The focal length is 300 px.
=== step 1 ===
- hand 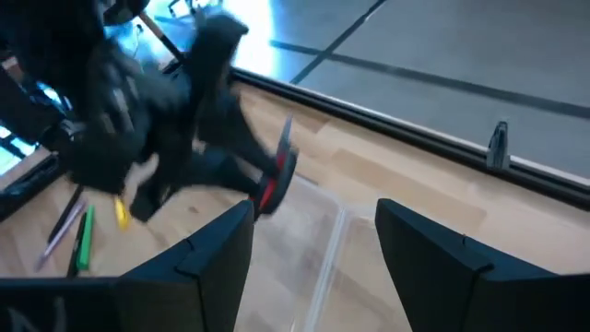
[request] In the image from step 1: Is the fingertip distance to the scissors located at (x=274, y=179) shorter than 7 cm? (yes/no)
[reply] no
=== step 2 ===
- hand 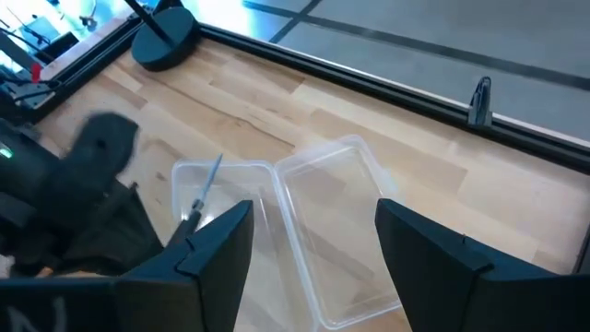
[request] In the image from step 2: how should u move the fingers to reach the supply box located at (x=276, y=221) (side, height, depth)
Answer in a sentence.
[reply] Using the gripper's own axes, the move from the fingertips to the supply box located at (x=276, y=221) is 3.2 cm to the left, 14.4 cm down and 23.6 cm forward.
